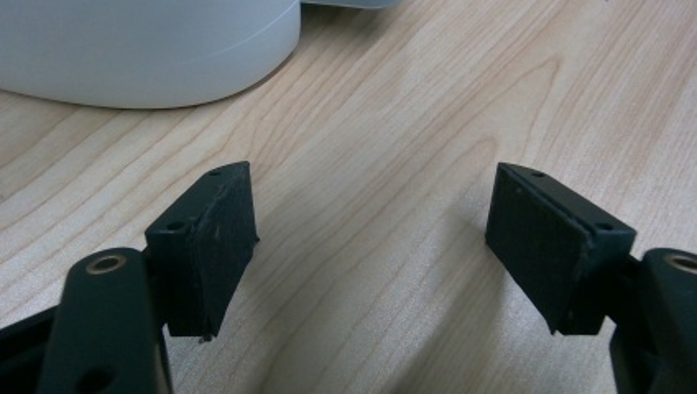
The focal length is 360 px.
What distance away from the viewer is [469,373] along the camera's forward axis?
0.089 meters

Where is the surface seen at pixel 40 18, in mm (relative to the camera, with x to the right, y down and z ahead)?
(-80, -47, 92)

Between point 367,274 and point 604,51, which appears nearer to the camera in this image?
point 367,274

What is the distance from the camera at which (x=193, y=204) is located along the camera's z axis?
72 millimetres

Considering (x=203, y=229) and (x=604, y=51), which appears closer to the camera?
(x=203, y=229)

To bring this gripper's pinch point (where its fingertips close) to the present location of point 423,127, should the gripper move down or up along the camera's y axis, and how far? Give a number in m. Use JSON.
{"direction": "up", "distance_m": 0.019}

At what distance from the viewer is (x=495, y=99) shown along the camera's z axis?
127 millimetres

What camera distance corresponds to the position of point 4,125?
12.0cm

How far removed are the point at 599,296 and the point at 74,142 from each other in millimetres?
151

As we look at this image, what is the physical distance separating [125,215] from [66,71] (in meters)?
0.047

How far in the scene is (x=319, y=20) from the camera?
0.144 meters

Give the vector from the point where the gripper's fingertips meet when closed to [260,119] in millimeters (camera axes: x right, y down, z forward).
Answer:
(-35, -22, 15)

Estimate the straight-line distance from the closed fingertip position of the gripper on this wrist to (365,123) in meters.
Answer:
0.025

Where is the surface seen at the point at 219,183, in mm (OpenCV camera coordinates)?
(-29, -3, 81)

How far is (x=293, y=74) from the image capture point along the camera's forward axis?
5.18 inches

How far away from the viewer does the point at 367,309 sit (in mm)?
96

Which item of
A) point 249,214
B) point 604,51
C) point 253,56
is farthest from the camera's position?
point 604,51

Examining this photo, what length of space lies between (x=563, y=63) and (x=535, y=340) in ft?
0.341

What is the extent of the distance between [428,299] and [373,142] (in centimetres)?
5.3

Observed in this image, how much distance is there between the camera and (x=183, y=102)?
0.119 metres

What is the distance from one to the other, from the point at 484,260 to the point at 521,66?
80 millimetres

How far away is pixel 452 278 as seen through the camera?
0.328ft

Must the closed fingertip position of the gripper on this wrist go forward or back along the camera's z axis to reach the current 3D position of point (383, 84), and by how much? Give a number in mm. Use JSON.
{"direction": "forward", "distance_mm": 22}

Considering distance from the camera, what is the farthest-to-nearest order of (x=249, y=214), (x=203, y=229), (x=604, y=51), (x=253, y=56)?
(x=604, y=51) > (x=253, y=56) > (x=249, y=214) > (x=203, y=229)

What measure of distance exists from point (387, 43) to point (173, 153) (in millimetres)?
88

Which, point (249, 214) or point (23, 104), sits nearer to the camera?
point (249, 214)

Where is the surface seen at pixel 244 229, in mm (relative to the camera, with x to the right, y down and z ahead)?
(-25, 8, 87)
